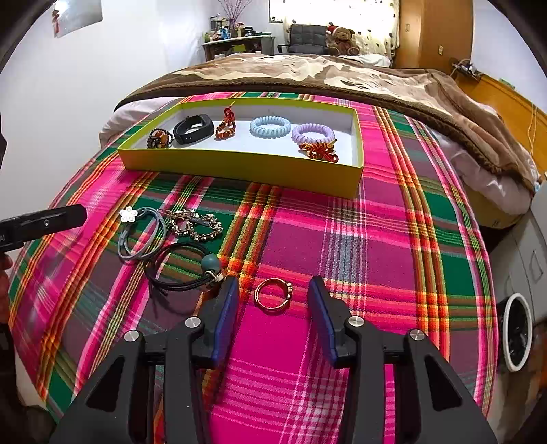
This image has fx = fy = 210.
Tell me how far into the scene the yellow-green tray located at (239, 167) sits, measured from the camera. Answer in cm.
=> around 17.3 centimetres
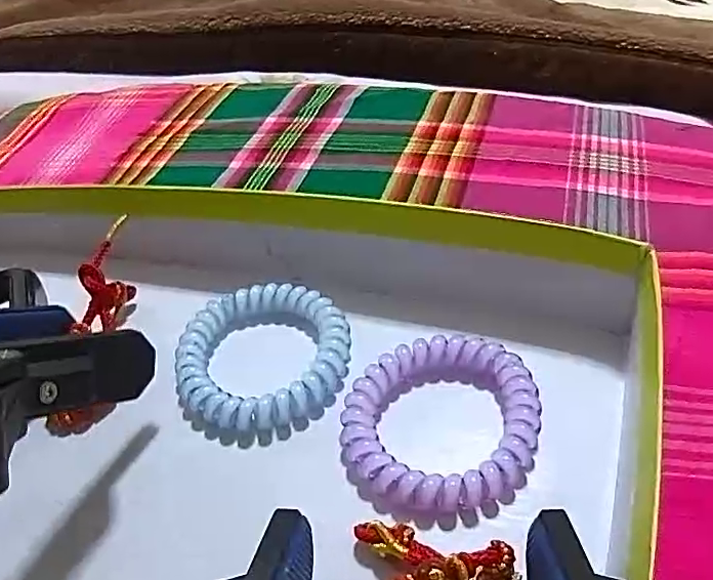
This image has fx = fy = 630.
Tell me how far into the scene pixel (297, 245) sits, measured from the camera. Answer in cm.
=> around 19.9 centimetres
